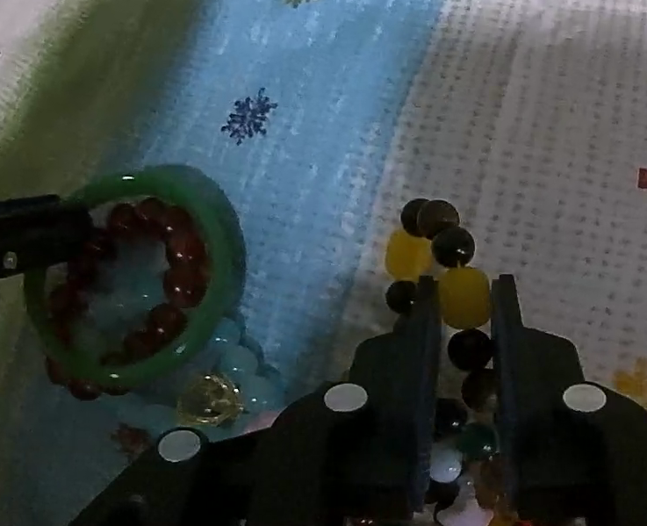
| closer: the red beads near <184, 261> or the spot at <114, 156> | The red beads near <184, 261> |
| range to the spot at <533, 428> | 7.6 cm |
| line length the spot at <366, 201> to the red beads near <184, 261> | 6.1 cm |
| the spot at <82, 284> vs the spot at <366, 201> closest | The spot at <366, 201> |
